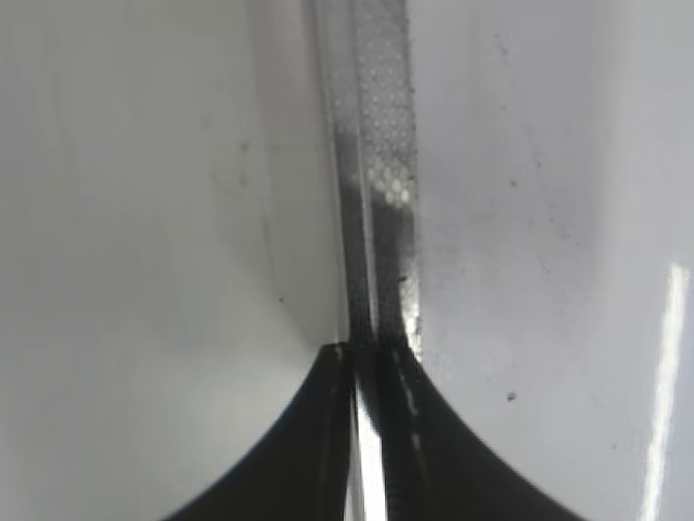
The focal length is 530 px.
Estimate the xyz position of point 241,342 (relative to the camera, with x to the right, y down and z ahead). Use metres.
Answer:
(-0.024, 0.023, 0.122)

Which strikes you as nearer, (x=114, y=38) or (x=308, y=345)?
(x=114, y=38)

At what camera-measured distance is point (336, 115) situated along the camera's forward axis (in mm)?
106

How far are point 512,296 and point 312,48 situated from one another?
7.0 cm

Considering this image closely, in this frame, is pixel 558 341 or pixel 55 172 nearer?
pixel 55 172

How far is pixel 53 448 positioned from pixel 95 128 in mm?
77

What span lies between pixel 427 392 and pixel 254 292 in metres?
0.045

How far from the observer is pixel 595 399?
0.440ft

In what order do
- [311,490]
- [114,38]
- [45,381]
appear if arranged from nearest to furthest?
[311,490], [114,38], [45,381]

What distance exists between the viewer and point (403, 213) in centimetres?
11.3

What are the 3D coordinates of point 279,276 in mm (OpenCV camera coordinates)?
(-15, 7, 118)

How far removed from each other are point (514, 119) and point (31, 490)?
0.141 meters

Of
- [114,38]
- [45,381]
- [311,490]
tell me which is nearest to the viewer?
[311,490]

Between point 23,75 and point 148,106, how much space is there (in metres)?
0.023

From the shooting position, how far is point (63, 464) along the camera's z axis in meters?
0.128

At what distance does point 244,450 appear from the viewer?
13.0cm

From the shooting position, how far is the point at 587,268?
123mm

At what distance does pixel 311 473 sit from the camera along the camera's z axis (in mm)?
71

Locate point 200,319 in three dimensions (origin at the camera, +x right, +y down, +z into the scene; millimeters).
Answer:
(-33, 17, 119)

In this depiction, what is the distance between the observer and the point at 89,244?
11.2cm

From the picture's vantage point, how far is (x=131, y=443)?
0.420 feet

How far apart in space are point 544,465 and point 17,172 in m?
0.140

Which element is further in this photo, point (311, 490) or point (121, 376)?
point (121, 376)
